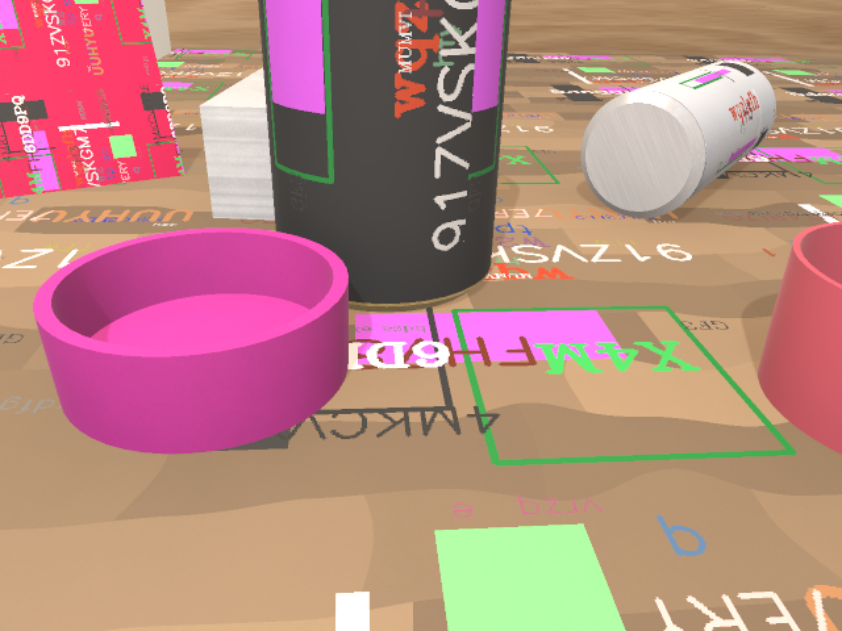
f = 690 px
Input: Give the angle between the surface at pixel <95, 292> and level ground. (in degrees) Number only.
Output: 89
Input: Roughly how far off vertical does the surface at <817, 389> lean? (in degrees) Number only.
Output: 1
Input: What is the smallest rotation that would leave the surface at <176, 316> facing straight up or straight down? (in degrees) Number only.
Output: 0
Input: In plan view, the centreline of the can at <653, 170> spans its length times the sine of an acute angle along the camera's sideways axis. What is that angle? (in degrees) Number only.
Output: 36
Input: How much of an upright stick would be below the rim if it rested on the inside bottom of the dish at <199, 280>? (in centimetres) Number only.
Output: 2.0
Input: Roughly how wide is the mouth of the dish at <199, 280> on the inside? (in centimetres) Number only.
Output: 6.7
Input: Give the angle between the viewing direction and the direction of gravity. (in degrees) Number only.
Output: 62
